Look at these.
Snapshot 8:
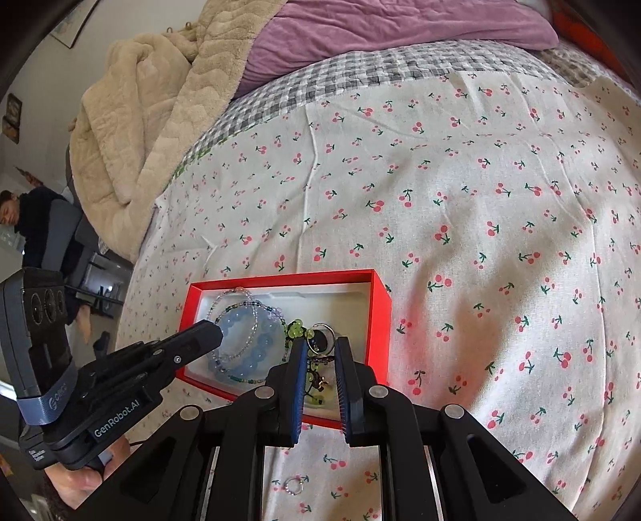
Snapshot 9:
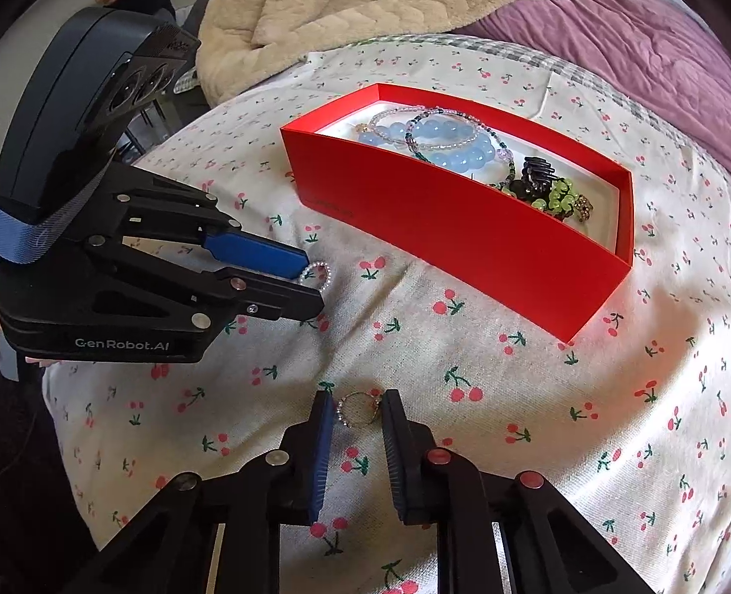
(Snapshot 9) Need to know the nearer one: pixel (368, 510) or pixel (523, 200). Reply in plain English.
Pixel (368, 510) sits closer.
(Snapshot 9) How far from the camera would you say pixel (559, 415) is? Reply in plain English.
Approximately 10.3 centimeters.
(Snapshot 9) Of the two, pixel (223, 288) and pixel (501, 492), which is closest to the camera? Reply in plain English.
Pixel (501, 492) is in front.
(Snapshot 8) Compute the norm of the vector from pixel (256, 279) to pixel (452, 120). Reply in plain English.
Best guess: 27.0 centimeters.
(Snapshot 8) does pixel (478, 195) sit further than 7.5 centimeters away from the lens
yes
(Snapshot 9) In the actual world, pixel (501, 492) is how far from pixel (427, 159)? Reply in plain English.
Estimated: 14.0 centimeters.
